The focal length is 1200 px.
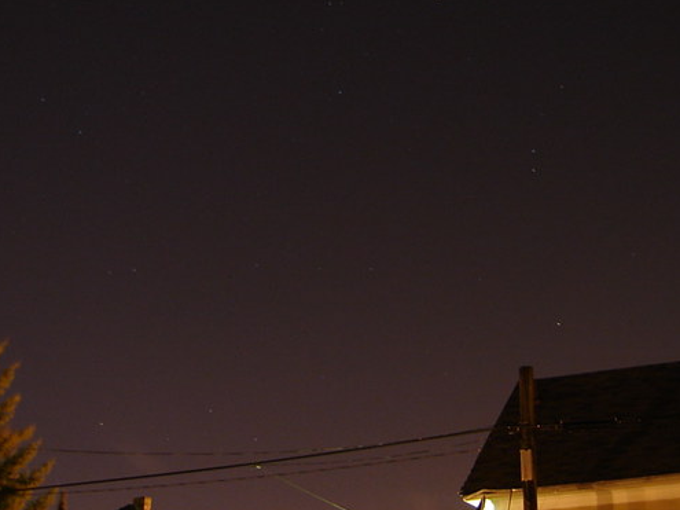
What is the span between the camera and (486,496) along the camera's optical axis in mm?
25231

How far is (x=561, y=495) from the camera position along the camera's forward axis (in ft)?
80.4

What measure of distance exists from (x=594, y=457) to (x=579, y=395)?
3.55 m

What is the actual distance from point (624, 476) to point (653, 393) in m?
3.86

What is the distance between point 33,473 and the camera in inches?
2220

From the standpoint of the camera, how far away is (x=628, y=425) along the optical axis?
85.0ft

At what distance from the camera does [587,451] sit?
25.3 m

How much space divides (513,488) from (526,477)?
4.11 metres

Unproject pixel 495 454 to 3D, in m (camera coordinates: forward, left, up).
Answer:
(26.20, -3.41, -4.37)

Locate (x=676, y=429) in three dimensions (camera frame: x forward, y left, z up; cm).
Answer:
(2505, -707, -366)

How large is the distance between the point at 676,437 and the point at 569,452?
88.9 inches

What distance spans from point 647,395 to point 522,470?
7.70 m

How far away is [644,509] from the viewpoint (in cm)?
2369

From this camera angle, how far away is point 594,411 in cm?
2718

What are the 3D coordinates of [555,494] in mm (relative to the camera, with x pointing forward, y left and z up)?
(24524, -4433, -4913)

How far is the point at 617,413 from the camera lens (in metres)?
26.8

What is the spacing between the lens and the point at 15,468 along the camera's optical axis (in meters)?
55.5

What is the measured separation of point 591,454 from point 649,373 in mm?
4186
